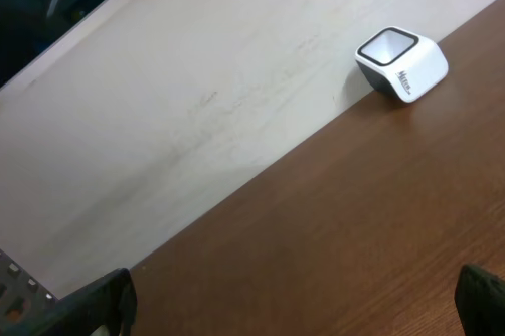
the grey slotted basket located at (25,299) in-plane fingertip correction ... Left: 10.2 in, then down: 6.8 in.
end effector to the grey slotted basket axial ... 5.9 in.
